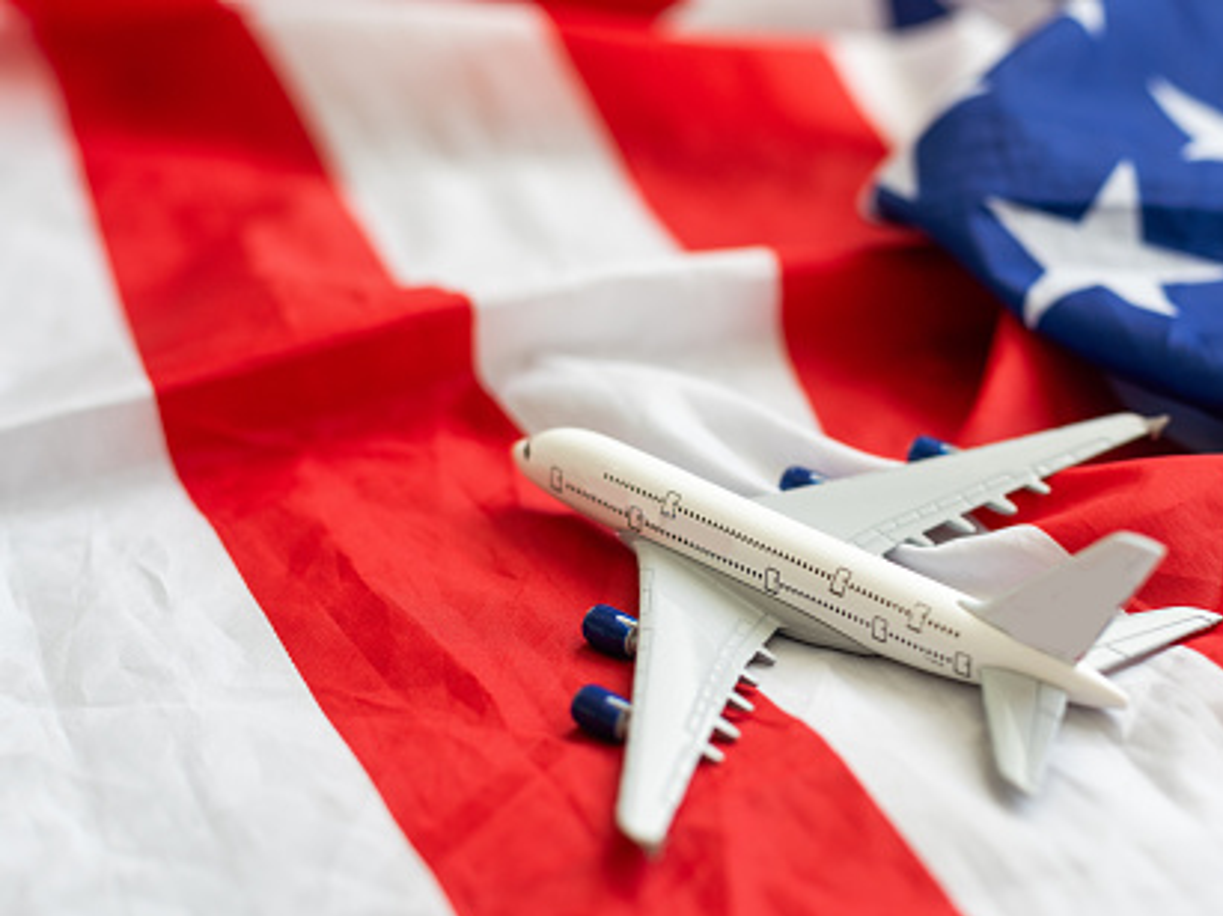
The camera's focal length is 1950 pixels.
> How long would the airplane fuselage be if I held it up to a ruler?
14.0 centimeters
> Width of the airplane fuselage please.
1.7 centimeters
> How big is the airplane wing near [950, 483] along its longest side?
9.2 centimeters
> length the airplane tail fin please
3.6 centimeters
